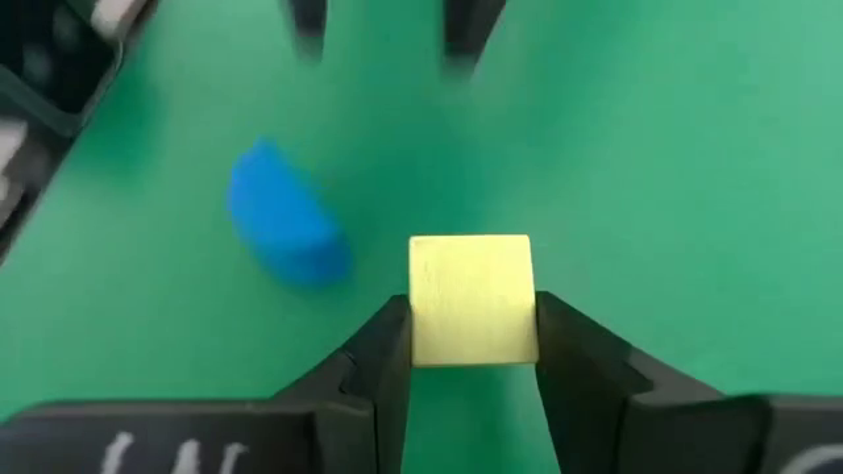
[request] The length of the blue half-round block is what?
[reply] 46mm
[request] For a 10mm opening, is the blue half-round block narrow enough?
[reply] no
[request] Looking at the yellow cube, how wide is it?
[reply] 30mm
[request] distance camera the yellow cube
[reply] 104mm
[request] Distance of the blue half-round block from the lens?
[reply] 117mm
